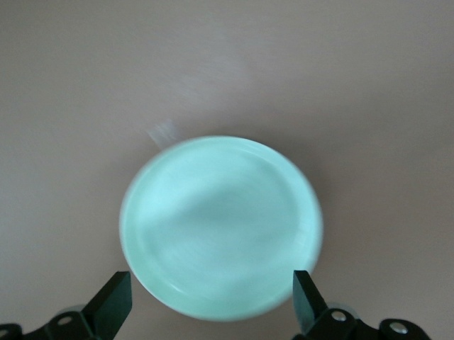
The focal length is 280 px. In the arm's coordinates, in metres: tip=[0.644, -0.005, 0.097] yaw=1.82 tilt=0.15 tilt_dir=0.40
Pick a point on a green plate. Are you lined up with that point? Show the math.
Green plate: pixel (220, 228)
Spot straight below the gripper: (215, 211)
Error right in the image ≈ 0.004 m
Error up in the image ≈ -0.018 m
Image right, in the arm's axes = (cos(yaw), sin(yaw)) = (cos(1.82), sin(1.82)) = (-0.247, 0.969)
Image up, in the arm's axes = (-sin(yaw), cos(yaw)) = (-0.969, -0.247)
Move = error right · image right + error up · image up = 0.004 · (-0.247, 0.969) + (-0.018) · (-0.969, -0.247) = (0.016, 0.008) m
Target = tip + move = (0.644, -0.005) + (0.016, 0.008) = (0.660, 0.003) m
Distance to move = √(0.016² + 0.008²) = 0.018 m
Lined up (within 0.02 m)? 0.018 < 0.02, so yes
